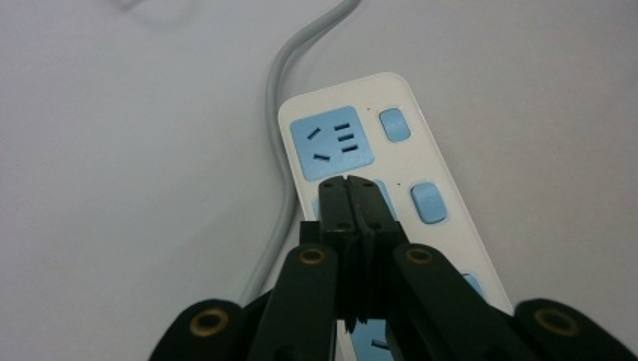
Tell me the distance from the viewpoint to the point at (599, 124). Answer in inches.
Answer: It's 7.4 inches away.
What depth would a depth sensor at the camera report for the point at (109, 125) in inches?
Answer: Somewhere near 8.2 inches.
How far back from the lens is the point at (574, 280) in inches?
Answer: It's about 6.3 inches away.
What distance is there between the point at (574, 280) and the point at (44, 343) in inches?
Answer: The distance is about 10.5 inches.
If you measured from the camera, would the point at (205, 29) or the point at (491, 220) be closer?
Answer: The point at (491, 220).
